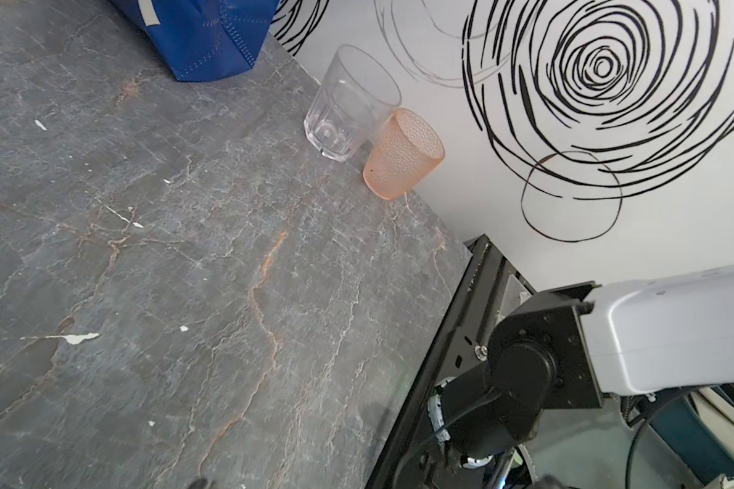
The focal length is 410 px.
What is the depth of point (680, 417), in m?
0.571
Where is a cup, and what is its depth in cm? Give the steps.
Pixel: (403, 153)
Edges: (376, 140), (426, 176)
Apparent span = √((426 − 376)² + (176 − 140)²) = 62 px
True span ≈ 6.8 cm
Distance = focal length × true span / apparent span = 410 × 6.8 / 62 = 45.0 cm
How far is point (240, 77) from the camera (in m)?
0.453
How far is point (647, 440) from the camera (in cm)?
56.8
